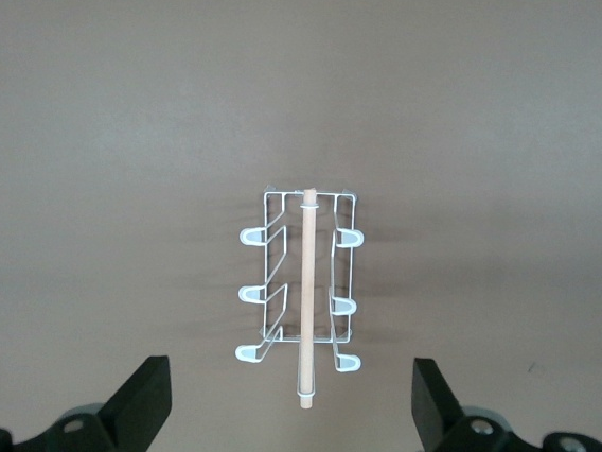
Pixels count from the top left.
depth reading for pixel (246, 150): 23.9 in
the rack at (342, 307) depth (from camera): 18.4 in
pixel (434, 59) distance from lens: 22.8 in
pixel (507, 245) depth: 24.1 in
